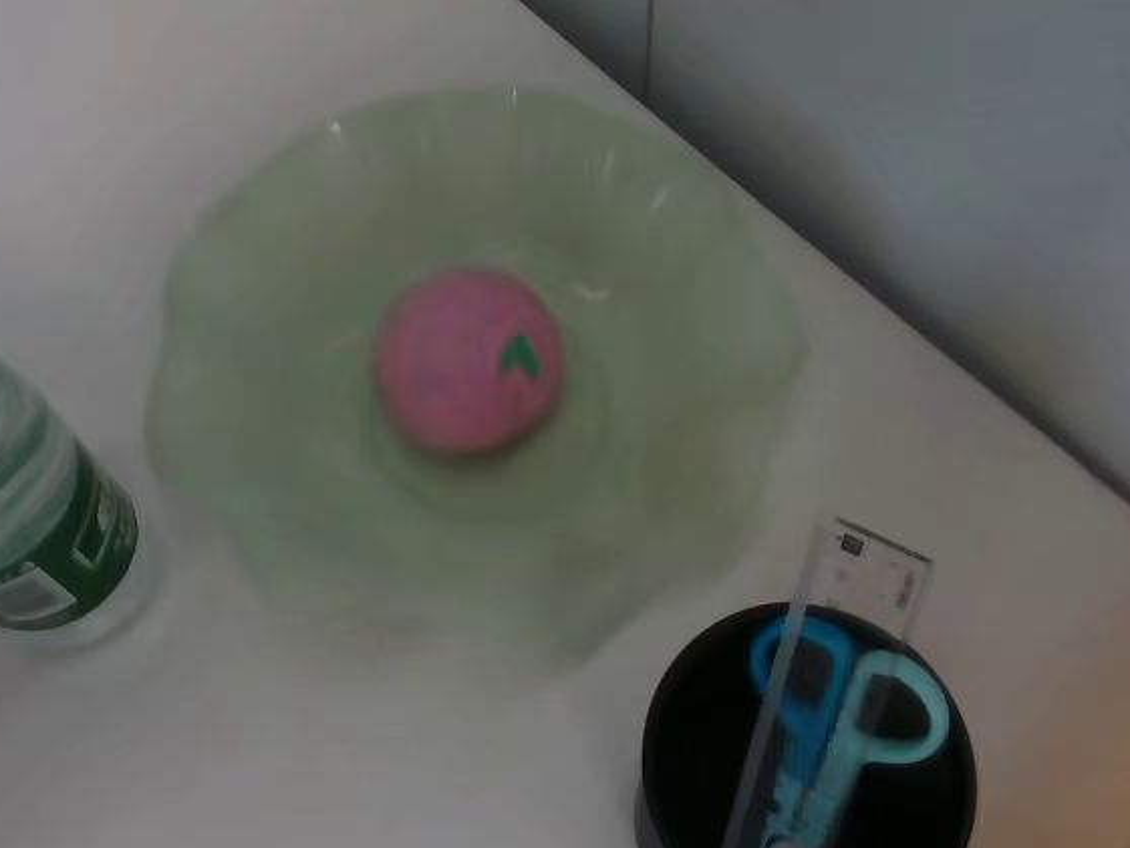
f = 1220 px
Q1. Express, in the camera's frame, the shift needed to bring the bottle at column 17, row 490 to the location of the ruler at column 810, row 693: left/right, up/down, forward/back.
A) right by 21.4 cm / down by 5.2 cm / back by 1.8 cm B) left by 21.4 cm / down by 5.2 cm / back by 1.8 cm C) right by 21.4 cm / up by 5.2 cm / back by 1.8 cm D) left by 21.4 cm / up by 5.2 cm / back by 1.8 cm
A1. A

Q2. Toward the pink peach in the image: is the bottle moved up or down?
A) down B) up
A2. B

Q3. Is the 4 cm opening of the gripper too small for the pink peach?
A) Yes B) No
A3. A

